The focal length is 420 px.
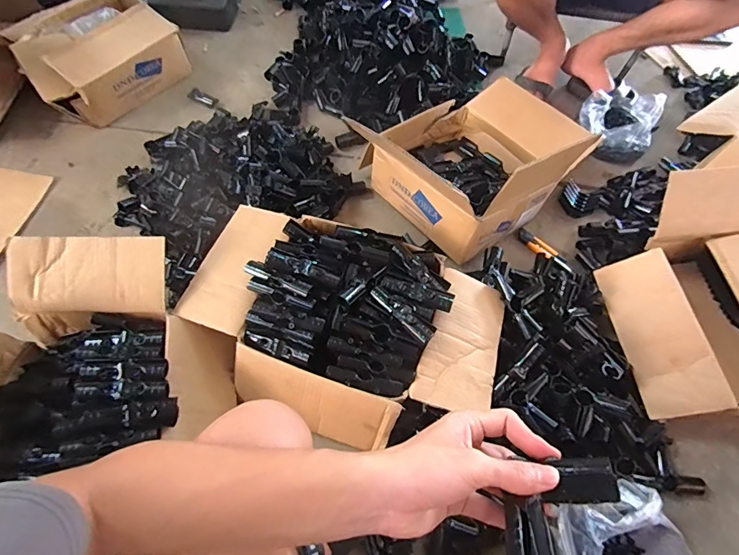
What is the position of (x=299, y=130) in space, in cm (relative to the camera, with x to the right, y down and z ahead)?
(-18.0, -37.7, 108.3)

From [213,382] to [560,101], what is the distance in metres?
1.219

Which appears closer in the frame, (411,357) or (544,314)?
(411,357)

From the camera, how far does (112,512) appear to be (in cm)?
29.8

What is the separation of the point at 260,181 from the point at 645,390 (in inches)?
35.23

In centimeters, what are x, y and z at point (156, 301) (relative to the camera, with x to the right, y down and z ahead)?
(-37.9, 4.3, 74.8)

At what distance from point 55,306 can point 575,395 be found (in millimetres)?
922

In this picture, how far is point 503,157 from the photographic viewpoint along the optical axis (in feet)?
3.593

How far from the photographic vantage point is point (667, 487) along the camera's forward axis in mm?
753

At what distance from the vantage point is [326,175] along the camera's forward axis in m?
1.030

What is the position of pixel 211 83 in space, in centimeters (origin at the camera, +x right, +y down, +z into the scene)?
(-45.3, -55.5, 120.6)

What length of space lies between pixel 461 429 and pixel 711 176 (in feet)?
2.623

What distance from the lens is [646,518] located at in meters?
0.641

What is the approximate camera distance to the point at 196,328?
2.497 ft

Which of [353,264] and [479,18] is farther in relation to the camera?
[479,18]

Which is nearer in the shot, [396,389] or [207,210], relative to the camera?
[396,389]

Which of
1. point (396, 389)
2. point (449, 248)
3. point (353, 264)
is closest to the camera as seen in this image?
point (396, 389)

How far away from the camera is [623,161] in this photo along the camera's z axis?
1124 mm

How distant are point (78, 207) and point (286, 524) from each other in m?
1.039

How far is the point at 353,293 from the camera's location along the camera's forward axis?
74.1cm

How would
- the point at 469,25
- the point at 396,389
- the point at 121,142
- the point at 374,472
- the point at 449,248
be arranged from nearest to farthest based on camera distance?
the point at 374,472 < the point at 396,389 < the point at 449,248 < the point at 121,142 < the point at 469,25

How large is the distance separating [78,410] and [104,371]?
0.065 meters

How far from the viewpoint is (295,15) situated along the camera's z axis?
1.392 meters
